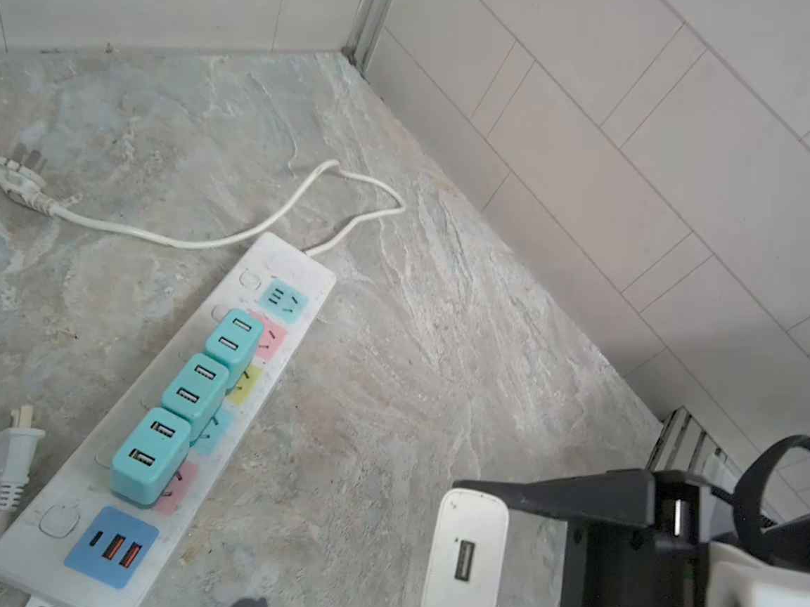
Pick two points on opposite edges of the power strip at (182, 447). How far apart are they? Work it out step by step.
Actual size ≈ 7.8 cm
Opposite edges: (120, 399), (218, 476)
Apparent size = √((218 - 120)² + (476 - 399)²) = 125 px
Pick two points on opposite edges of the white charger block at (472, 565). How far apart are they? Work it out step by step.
Actual size ≈ 2.6 cm
Opposite edges: (429, 559), (501, 570)
Apparent size = √((501 - 429)² + (570 - 559)²) = 73 px
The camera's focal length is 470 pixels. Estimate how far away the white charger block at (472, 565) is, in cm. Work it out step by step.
Depth = focal length · actual size / apparent size = 470 · 2.6 / 73 = 16.7 cm
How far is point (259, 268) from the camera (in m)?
0.41
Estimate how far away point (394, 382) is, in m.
0.46
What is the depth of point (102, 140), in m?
0.43
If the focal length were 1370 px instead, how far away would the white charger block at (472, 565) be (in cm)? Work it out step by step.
Depth = focal length · actual size / apparent size = 1370 · 2.6 / 73 = 48.8 cm
